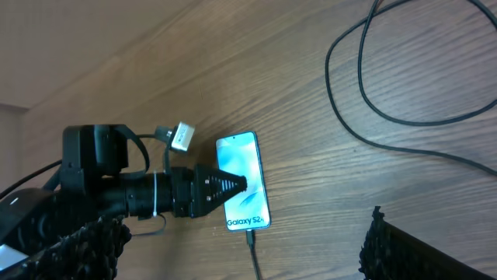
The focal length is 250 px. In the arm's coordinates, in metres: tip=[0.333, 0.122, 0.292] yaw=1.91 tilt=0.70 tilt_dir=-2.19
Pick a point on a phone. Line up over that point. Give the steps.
Phone: pixel (237, 147)
Spot straight below the gripper: (339, 187)
Gap right in the image ≈ -0.164 m
Gap up in the image ≈ 0.063 m
Image right, in the arm's axes = (cos(yaw), sin(yaw)) = (cos(1.91), sin(1.91)) = (-0.333, 0.943)
Image up, in the arm's axes = (-sin(yaw), cos(yaw)) = (-0.943, -0.333)
Move = gap right · image right + gap up · image up = -0.164 · (-0.333, 0.943) + 0.063 · (-0.943, -0.333) = (-0.005, -0.176) m
Target = tip + move = (0.333, 0.122) + (-0.005, -0.176) = (0.328, -0.054) m
Distance to move = √((-0.005)² + (-0.176)²) = 0.176 m
Lined up before the move (within 0.02 m)? 0.176 ≥ 0.02, so no
